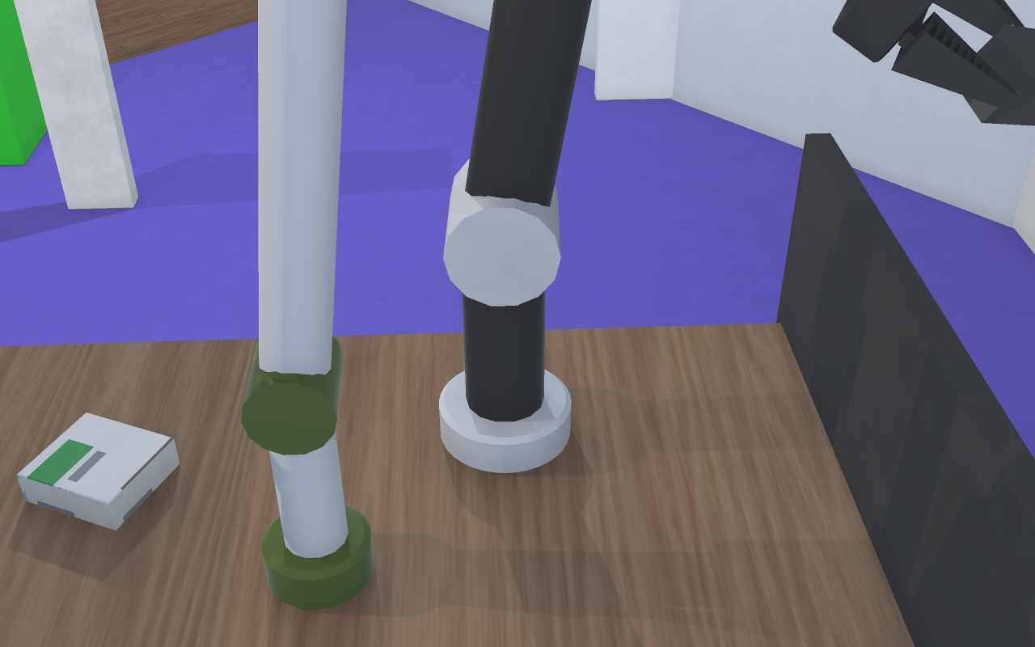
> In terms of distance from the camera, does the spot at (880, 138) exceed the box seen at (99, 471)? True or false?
true
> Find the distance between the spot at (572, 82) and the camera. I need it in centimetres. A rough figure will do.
70 cm
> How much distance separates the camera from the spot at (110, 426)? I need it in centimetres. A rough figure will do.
84 cm
